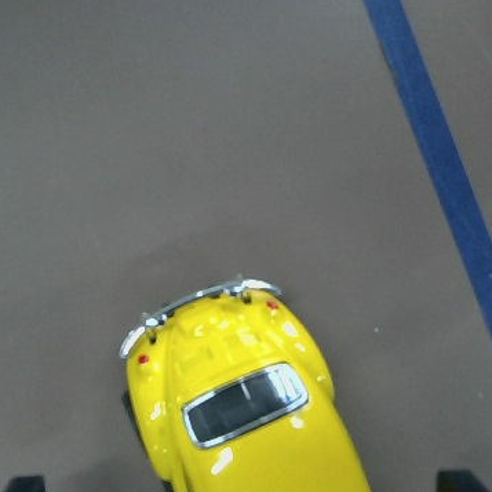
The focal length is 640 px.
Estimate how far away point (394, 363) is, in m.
0.175
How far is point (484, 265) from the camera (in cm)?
17.8
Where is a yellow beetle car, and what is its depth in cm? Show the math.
Position in the image: (230, 407)
Endpoints: (168, 490), (342, 424)
Size in pixels = sqrt((342 - 168)^2 + (490 - 424)^2) = 186 px
True size: about 4.2 cm
Distance from the camera = focal length * true size / size in pixels = 640 * 4.2 / 186 = 14.5 cm
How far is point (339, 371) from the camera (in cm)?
17.3
